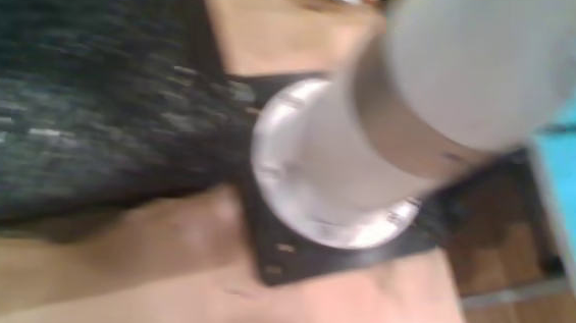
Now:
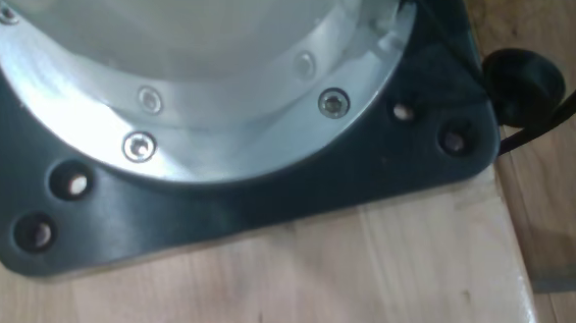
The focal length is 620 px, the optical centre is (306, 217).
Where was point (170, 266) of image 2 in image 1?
[327, 285]
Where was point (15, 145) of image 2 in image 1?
[266, 230]
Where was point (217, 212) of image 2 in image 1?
[347, 262]
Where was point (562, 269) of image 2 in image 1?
out of view
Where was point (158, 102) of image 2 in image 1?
[337, 216]
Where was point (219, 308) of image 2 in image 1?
[347, 303]
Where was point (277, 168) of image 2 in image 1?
[376, 244]
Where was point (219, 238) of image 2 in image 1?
[345, 273]
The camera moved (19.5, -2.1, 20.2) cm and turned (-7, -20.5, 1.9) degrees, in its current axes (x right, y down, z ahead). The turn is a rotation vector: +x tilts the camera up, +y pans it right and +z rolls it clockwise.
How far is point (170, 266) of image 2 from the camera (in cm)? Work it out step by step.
In image 1: (327, 285)
Lens distortion: small
With the camera's turn undone = (327, 285) rotated by (7, 20.5, -1.9) degrees = (563, 206)
Parallax in x = 563 − 170 = 393 px
Pixels from centre = 563 − 306 = 257 px
Depth = (focal length × move right − pixels from centre × move ahead) ÷ parallax = (620 × 19.5 − 257 × 20.2) ÷ 393 = (12090 − 5191.4) ÷ 393 = 6898.6 ÷ 393 = 17.6 cm
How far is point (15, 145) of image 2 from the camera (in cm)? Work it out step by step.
In image 1: (266, 230)
Lens distortion: small
With the camera's turn undone = (266, 230) rotated by (7, 20.5, -1.9) degrees = (493, 150)
Parallax in x = 493 − 15 = 478 px
Pixels from centre = 493 − 306 = 187 px
Depth = (focal length × move right − pixels from centre × move ahead) ÷ parallax = (620 × 19.5 − 187 × 20.2) ÷ 478 = (12090 − 3777.4) ÷ 478 = 8312.6 ÷ 478 = 17.4 cm
